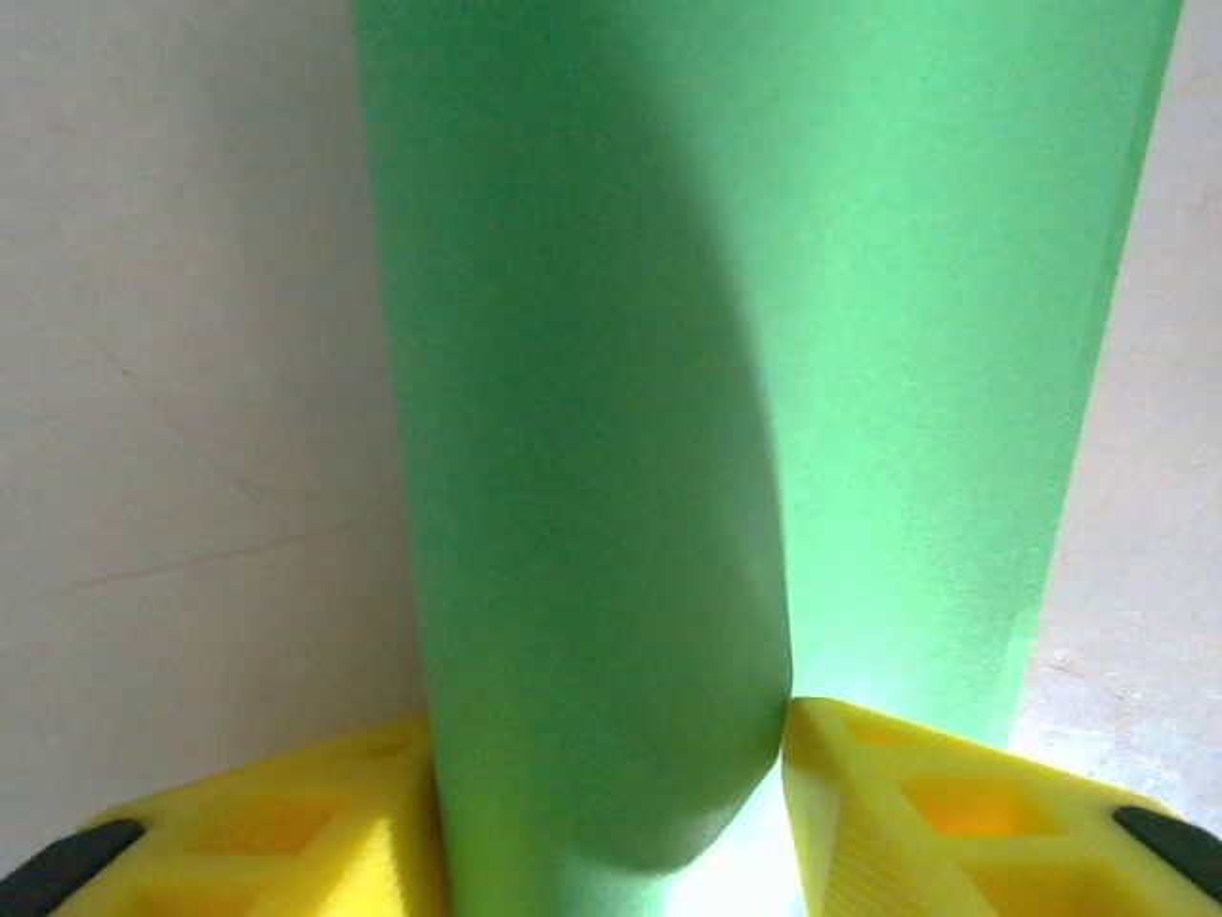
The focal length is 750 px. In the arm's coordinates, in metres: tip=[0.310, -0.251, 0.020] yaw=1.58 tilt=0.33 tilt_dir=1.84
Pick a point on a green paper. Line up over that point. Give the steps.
Green paper: pixel (697, 239)
Spot straight below the gripper: (624, 737)
Gap right in the picture: about 0.005 m
Gap up in the picture: about 0.060 m
Picture right, in the arm's axes = (cos(yaw), sin(yaw)) = (cos(1.58), sin(1.58)) = (-0.009, 1.000)
Picture up, in the arm's axes = (-sin(yaw), cos(yaw)) = (-1.000, -0.009)
Move = gap right * picture right + gap up * picture up = 0.005 * (-0.009, 1.000) + 0.060 * (-1.000, -0.009) = (-0.060, 0.004) m
New position = tip + move = (0.310, -0.251) + (-0.060, 0.004) = (0.250, -0.247) m
Length of the move = sqrt((-0.060)^2 + 0.004^2) = 0.060 m
Lined up already (within 0.02 m)? 0.060 >= 0.02, so no
